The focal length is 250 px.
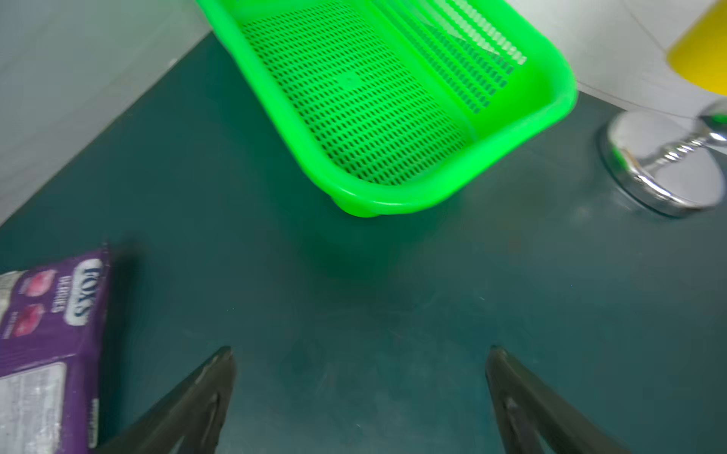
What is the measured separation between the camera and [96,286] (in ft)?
0.566

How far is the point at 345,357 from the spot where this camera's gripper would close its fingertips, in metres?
0.111

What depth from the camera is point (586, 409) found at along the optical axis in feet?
0.680

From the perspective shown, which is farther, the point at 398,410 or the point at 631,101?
the point at 631,101

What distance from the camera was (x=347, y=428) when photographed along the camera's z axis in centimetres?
17.8

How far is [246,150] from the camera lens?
0.254 metres

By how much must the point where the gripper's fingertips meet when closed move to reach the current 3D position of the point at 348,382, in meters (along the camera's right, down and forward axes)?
(-0.009, 0.062, 0.093)

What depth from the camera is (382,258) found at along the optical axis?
0.757 feet

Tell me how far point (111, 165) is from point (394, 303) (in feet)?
0.901

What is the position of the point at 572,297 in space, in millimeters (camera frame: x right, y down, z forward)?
(206, 70, 246)

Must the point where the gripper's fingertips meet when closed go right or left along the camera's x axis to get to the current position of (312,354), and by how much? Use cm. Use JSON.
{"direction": "left", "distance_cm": 3.6}

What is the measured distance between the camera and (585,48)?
36.0cm

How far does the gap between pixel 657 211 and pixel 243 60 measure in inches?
18.44

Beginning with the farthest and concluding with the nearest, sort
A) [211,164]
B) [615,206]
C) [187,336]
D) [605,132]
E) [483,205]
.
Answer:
[605,132]
[615,206]
[483,205]
[211,164]
[187,336]

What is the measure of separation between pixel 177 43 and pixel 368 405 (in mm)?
425

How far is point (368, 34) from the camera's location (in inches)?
13.73

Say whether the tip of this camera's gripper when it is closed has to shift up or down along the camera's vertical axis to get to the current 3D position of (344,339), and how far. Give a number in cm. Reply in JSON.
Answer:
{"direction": "down", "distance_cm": 3.7}

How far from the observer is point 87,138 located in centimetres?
25.0

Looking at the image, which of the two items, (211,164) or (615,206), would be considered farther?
(615,206)

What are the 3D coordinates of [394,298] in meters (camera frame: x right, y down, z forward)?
(0.029, 0.063, 0.219)

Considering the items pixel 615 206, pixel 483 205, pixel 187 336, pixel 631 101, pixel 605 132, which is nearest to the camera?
pixel 187 336

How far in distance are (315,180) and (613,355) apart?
0.301 m

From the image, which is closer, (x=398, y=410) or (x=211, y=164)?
(x=398, y=410)

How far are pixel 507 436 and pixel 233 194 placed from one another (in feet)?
0.789

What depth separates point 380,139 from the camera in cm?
27.8

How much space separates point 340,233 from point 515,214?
0.626 feet

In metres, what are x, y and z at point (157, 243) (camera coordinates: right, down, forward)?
(-0.164, 0.017, 0.205)
